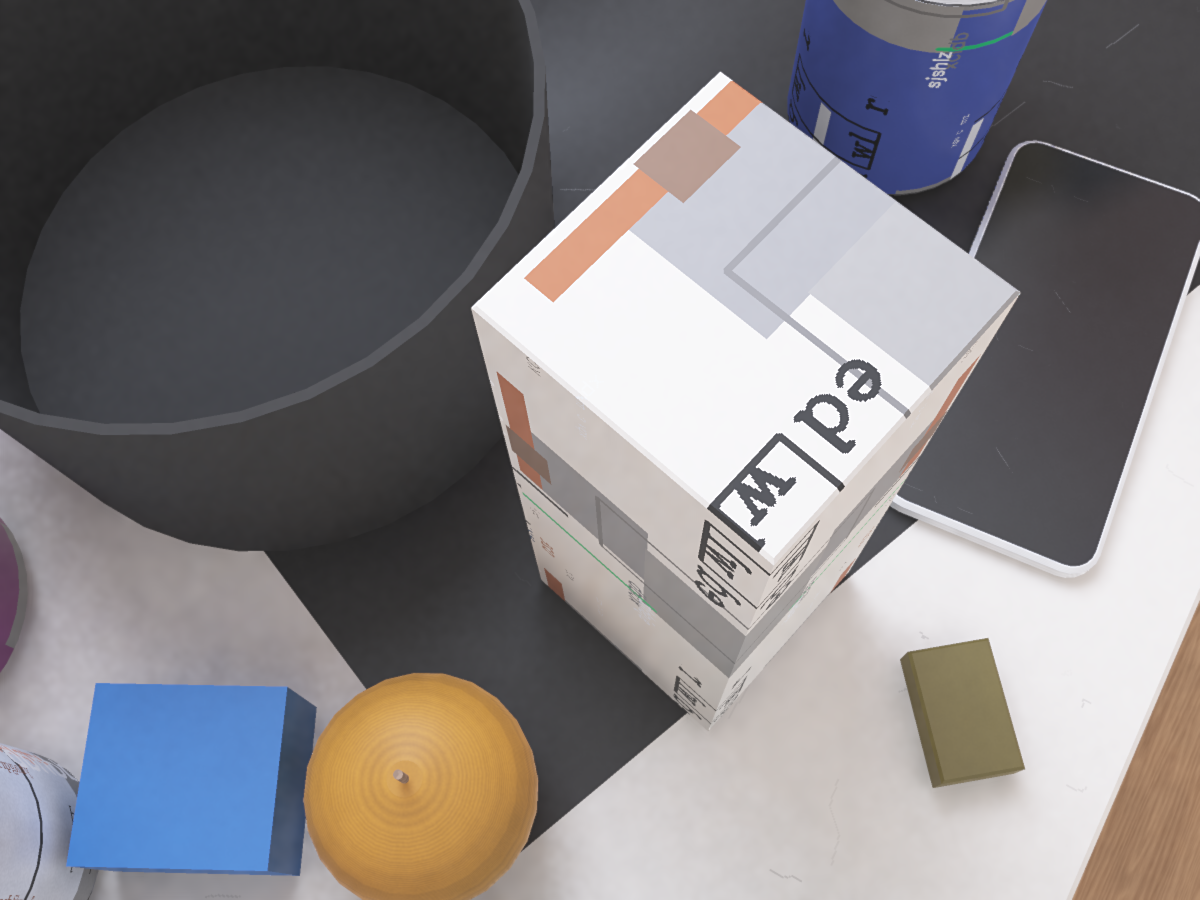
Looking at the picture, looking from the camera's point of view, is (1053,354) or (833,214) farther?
(1053,354)

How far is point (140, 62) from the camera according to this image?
1.508 feet

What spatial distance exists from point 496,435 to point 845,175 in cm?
21.1

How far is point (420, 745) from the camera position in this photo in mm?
341

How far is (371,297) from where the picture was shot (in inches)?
17.77

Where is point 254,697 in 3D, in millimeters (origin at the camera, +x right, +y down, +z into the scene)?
(-100, 72, 370)

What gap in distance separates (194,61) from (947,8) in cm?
27.2

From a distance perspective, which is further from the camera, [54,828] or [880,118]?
[880,118]

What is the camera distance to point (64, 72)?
440 millimetres

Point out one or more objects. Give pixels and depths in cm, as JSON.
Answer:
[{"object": "block", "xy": [193, 780], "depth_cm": 36.2}, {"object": "phone", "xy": [1060, 359], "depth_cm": 43.2}]

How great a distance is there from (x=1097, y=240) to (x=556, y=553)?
23.1 centimetres

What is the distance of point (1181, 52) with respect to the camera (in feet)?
1.59

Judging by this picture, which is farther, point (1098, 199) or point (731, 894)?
point (1098, 199)

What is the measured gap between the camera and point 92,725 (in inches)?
14.49

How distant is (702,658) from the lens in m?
0.32

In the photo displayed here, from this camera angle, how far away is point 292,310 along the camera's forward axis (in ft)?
1.48

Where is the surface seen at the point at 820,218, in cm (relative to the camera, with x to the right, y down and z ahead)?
(4.1, -4.3, 23.8)

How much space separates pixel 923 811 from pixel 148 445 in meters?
0.25
